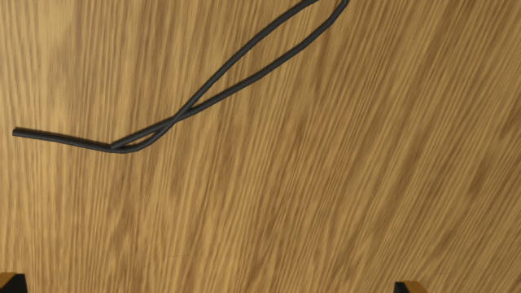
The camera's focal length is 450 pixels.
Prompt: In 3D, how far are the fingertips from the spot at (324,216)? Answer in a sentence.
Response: The spot at (324,216) lies roughly 21.8 cm from the fingertips.

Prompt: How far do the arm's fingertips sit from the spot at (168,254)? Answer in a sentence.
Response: The distance from the fingertips to the spot at (168,254) is 21.4 cm.

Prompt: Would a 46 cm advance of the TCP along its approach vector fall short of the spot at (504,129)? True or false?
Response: False

